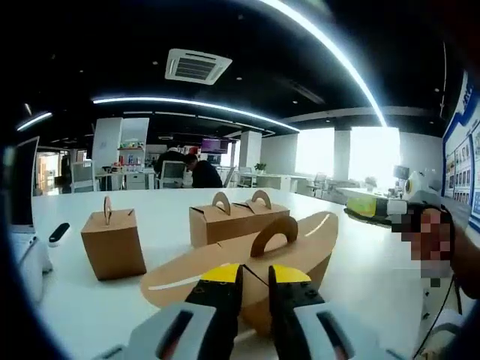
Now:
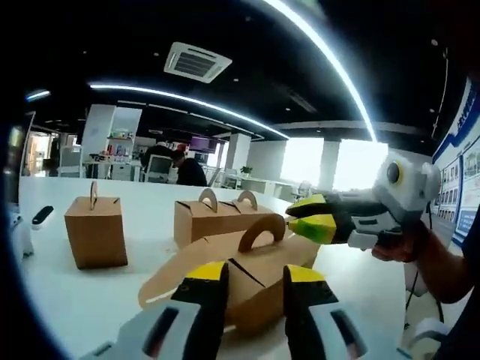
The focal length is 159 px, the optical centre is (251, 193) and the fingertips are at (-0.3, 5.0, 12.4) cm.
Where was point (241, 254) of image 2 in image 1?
[254, 259]
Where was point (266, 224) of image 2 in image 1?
[277, 227]
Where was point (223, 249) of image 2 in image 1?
[236, 253]
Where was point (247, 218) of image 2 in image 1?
[260, 219]
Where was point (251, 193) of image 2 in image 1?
[264, 192]
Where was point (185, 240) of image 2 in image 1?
[201, 244]
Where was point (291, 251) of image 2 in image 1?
[304, 252]
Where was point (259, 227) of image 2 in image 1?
[270, 231]
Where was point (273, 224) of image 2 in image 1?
[284, 226]
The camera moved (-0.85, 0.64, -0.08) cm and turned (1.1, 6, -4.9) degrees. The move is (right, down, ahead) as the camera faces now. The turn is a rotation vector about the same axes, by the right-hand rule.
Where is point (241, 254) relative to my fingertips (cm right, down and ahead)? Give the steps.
In image 1: (254, 259)
Lens distortion: small
Without the rotation = (254, 259) rotated by (-1.1, -6, 4.9) degrees = (231, 262)
Parallax in x = 231 - 241 = -10 px
Pixels from centre = 231 - 251 = -20 px
Depth = (focal length * move right - pixels from centre * move ahead) / parallax = (159 * (-0.85) - (-20) * (-0.08)) / (-10) = (-135.15 - 1.6) / (-10) = -136.75 / (-10) = 13.7 cm
Right of the camera: about -0.9 cm
Down from the camera: about 5.6 cm
From the fingertips = (right, down, depth) - fingertips = (-0.9, 5.6, 13.7) - (-0.3, 5.0, 12.4) = (-0.6, 0.6, 1.3) cm
Would the fingertips close on that exact spot? maybe
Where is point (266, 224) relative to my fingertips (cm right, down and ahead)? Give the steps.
In image 1: (277, 227)
Lens distortion: small
Without the rotation = (277, 227) rotated by (-1.1, -6, 4.9) degrees = (257, 231)
Parallax in x = 257 - 266 = -9 px, too small to triangulate
Depth by eye: about 16.5 cm
Right of the camera = (x - centre x) * depth / focal length = (266 - 251) * 16.5 / 159 = 1.6 cm
Down from the camera = (y - centre y) * depth / focal length = (224 - 193) * 16.5 / 159 = 3.2 cm
From the fingertips = (right, down, depth) - fingertips = (1.6, 3.2, 16.5) - (-0.3, 5.0, 12.4) = (1.9, -1.8, 4.1) cm
Would the fingertips close on that exact spot? no
